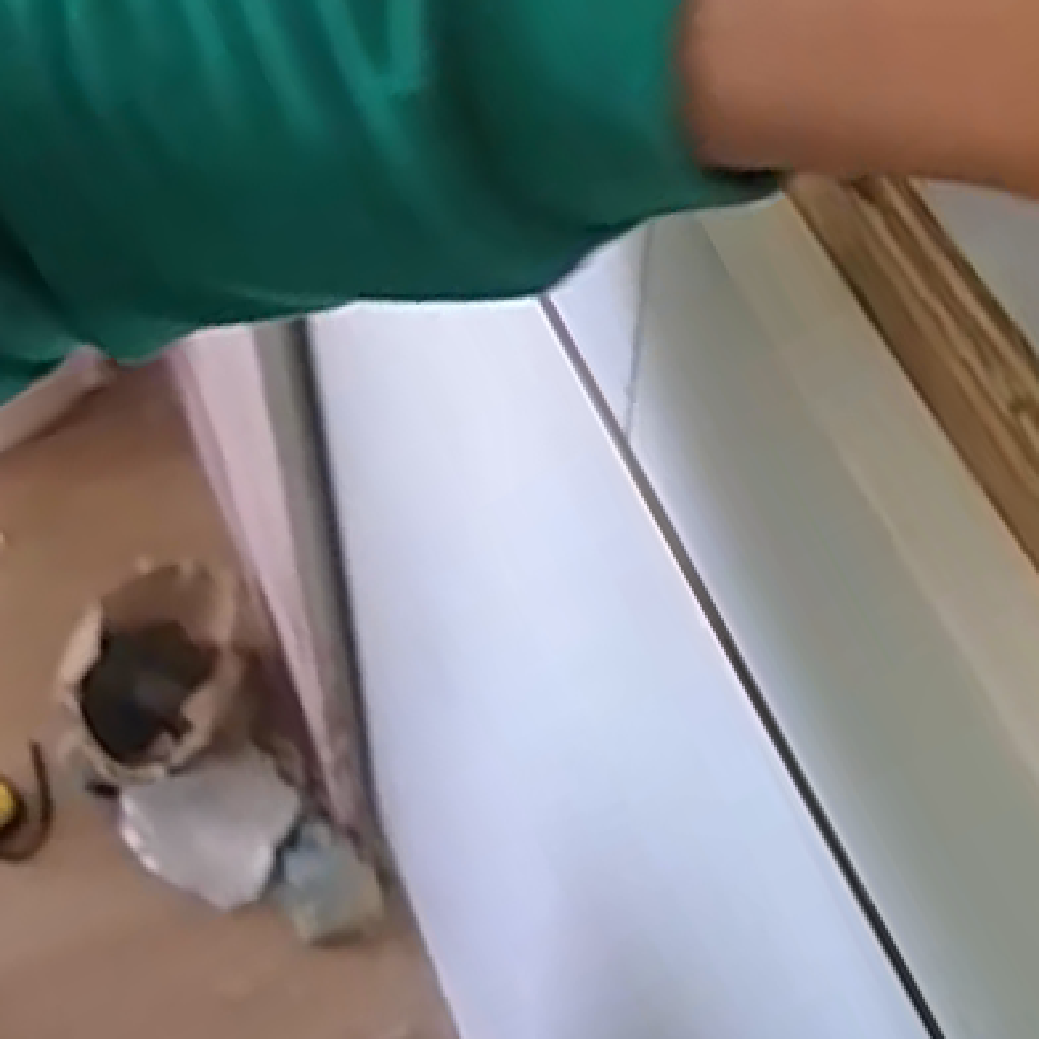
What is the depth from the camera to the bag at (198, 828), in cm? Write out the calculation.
Edges: (119, 813), (301, 813)
True size across the line of sight ≈ 18.8 cm
Size in pixels = 301 − 119 = 182 px
Focal length ≈ 1590 px
Distance = focal length × true size / size in pixels = 1590 × 18.8 / 182 = 164.2 cm
